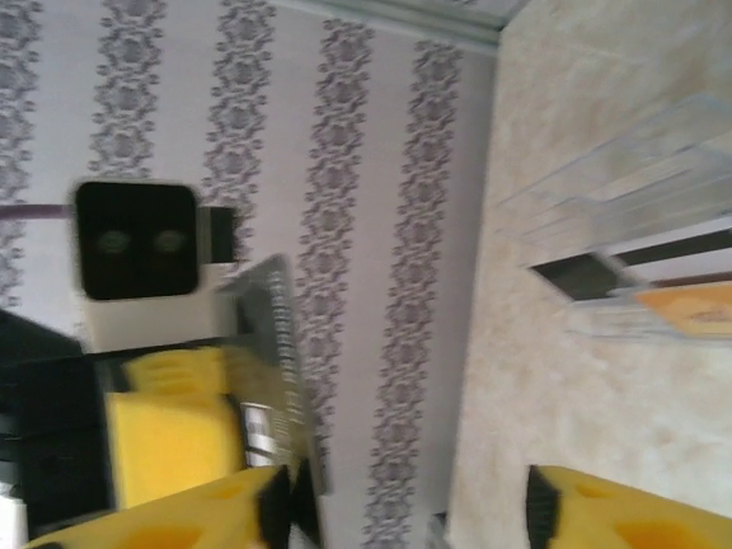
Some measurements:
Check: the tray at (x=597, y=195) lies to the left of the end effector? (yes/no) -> No
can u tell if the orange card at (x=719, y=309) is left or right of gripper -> Right
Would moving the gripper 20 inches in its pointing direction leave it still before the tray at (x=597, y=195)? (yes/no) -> No
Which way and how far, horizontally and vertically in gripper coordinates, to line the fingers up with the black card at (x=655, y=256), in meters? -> 0.135 meters right / 0.023 meters down
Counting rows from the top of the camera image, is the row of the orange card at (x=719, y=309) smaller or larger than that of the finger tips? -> Smaller
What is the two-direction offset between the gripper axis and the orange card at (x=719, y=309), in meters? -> 0.164 meters right / 0.044 meters down
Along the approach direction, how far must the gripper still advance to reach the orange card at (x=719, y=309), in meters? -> Roughly 0.163 meters
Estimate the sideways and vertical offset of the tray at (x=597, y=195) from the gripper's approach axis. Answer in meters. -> 0.166 meters right / 0.032 meters down
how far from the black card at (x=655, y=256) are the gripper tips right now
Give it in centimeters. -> Roughly 23.0 centimeters
